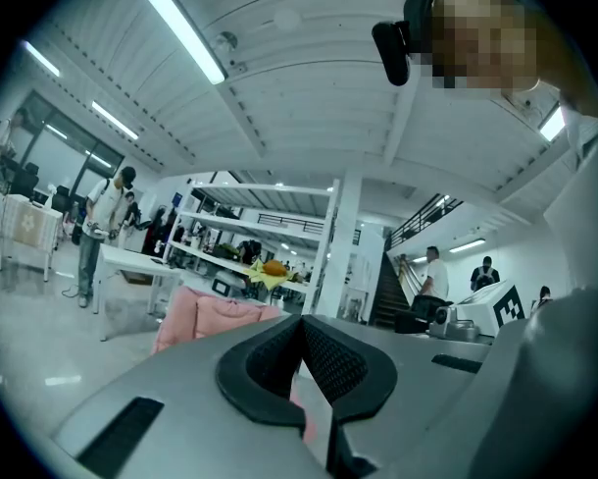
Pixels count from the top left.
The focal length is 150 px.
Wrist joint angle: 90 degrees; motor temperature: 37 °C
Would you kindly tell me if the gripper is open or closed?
The gripper's tips appear to be together, so it looks closed.
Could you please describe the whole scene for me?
This is a wide, fisheye view of a bright indoor workspace with a white ceiling and long strip lights. Shelves and tables stand in the room, a staircase is off to the right, and several people are standing around. The dark jaws of a gripper are in the foreground, with something pink and soft-looking just beyond them.
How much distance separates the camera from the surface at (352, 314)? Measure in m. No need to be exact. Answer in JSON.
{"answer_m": 3.2}
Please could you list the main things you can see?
Gripper, pink fabric, shelves, tables, people, staircase, ceiling lights
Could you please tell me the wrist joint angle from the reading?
The wrist joint angle is 90 degrees.
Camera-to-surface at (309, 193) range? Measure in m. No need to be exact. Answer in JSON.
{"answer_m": 1.3}
